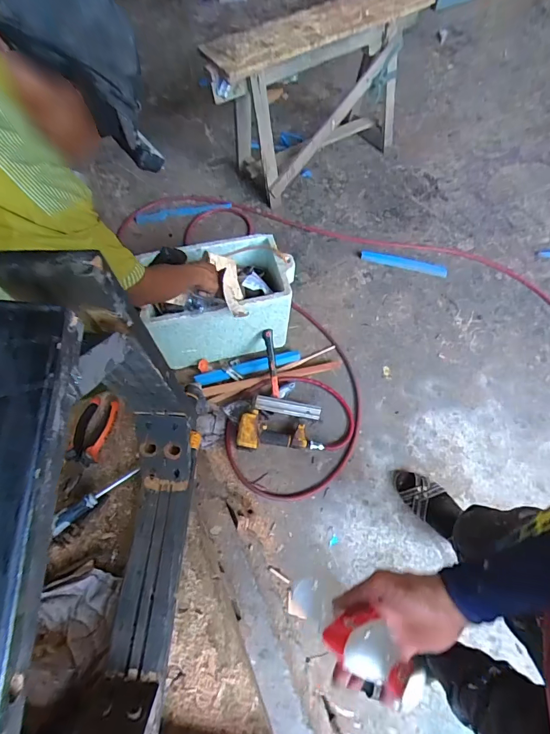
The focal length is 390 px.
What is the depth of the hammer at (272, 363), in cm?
121.2
